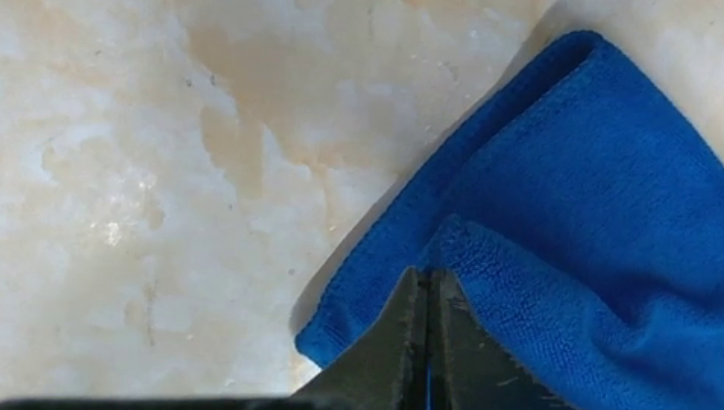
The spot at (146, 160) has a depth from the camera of 19.2 cm.
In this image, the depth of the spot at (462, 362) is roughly 9.1 cm.
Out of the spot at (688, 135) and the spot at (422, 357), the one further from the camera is the spot at (688, 135).
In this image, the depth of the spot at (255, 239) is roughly 20.5 cm.
